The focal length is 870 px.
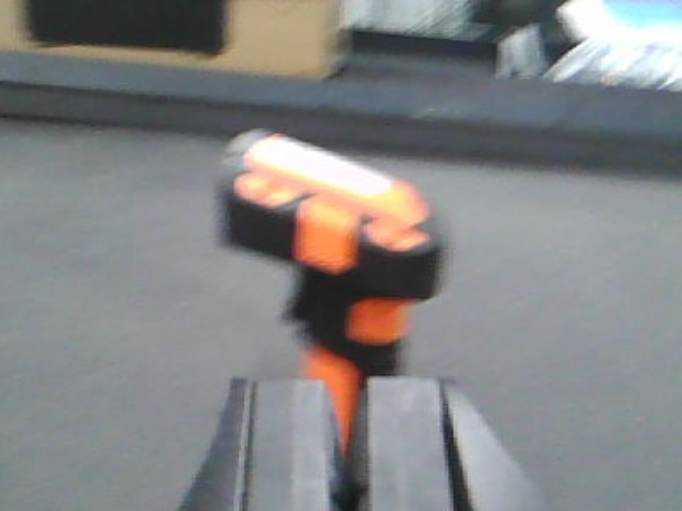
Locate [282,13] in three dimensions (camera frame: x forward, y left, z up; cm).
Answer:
(96.4, 6.6, 27.3)

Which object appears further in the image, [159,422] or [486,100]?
[486,100]

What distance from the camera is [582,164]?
94.5cm

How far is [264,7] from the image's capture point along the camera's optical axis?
3.160ft

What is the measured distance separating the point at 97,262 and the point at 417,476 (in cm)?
62.1

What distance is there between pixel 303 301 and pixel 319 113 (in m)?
0.602

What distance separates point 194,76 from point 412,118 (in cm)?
25.0

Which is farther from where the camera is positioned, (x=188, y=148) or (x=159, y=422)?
(x=188, y=148)

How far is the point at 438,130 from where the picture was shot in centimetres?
95.4

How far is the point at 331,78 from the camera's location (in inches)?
39.70

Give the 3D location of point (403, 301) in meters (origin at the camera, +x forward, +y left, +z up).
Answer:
(0.370, -0.027, -0.019)

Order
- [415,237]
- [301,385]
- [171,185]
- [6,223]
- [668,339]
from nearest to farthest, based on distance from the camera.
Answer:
[301,385] < [415,237] < [668,339] < [6,223] < [171,185]

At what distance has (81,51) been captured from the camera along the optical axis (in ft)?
3.291

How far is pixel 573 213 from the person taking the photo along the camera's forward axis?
2.698 feet

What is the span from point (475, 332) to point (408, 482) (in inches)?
20.51

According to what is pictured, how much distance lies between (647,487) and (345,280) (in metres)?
0.216

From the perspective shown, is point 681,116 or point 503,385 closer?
point 503,385

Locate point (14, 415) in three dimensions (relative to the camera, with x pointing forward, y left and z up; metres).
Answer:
(0.501, 0.184, -0.090)

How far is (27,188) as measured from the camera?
0.824 metres

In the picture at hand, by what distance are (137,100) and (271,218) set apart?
692 millimetres

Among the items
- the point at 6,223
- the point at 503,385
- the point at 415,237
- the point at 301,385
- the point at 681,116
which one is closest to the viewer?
the point at 301,385

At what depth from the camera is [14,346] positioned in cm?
56.9

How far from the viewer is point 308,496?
0.309ft
